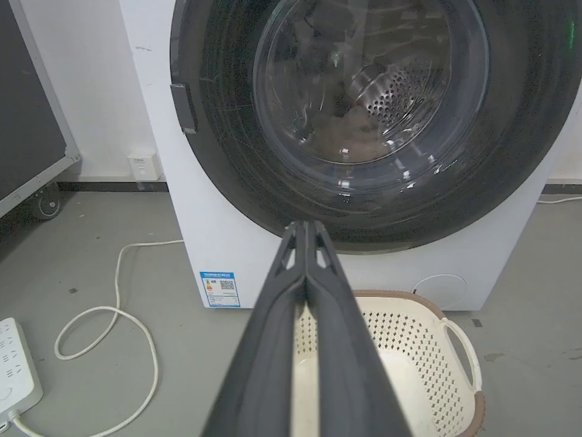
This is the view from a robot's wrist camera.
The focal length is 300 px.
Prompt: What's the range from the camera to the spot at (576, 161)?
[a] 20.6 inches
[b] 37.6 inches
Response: [b]

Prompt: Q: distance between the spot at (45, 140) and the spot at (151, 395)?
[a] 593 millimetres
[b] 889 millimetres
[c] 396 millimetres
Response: [b]

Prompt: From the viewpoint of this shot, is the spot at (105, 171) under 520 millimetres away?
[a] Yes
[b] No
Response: [b]

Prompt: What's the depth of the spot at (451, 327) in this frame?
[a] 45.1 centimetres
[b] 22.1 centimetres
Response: [a]

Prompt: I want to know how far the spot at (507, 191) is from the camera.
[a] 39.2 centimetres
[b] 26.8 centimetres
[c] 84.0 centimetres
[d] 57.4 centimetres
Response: [a]

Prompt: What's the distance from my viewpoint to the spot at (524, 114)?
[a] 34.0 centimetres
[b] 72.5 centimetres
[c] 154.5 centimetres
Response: [a]

